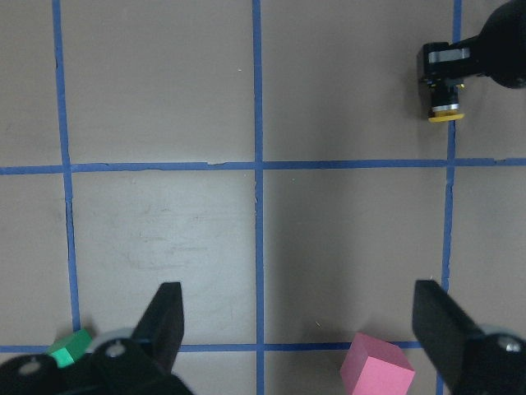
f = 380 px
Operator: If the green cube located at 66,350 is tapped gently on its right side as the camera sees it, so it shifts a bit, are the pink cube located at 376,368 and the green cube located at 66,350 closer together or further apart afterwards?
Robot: Further apart
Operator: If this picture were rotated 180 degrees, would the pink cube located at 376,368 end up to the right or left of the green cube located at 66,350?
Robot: Left
